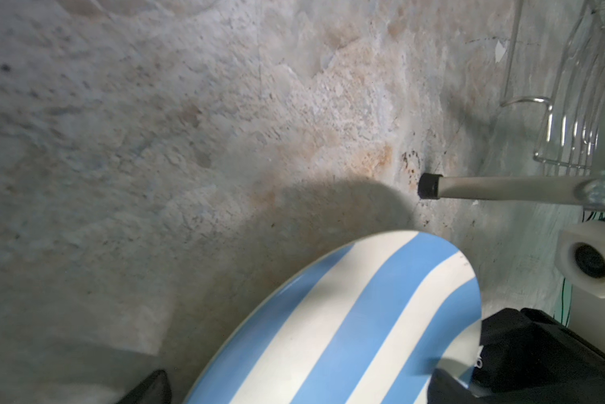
Depth aside, aligning with the striped plate at <312, 385> needs a move of 8 mm right and 29 mm down.
